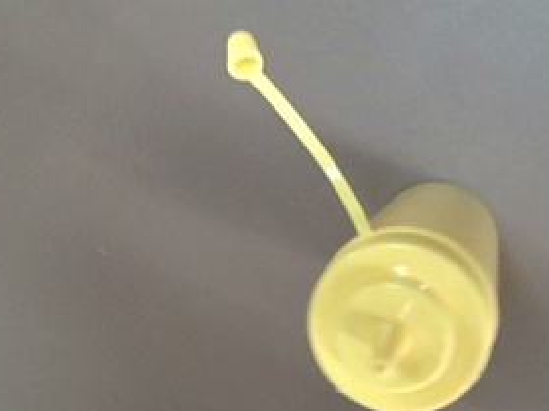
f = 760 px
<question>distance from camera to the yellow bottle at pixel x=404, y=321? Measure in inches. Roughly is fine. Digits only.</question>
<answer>10</answer>
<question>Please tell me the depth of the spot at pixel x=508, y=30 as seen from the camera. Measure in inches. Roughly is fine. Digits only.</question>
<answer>15</answer>
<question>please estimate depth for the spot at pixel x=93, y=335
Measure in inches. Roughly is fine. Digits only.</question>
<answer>19</answer>
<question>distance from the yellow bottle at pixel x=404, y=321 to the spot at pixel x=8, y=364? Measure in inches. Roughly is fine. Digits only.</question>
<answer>14</answer>
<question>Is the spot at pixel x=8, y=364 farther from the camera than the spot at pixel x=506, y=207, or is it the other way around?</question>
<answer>spot at pixel x=8, y=364</answer>
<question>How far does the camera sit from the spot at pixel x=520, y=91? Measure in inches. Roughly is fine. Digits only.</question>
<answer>15</answer>
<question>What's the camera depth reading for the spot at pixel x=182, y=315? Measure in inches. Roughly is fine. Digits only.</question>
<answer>18</answer>
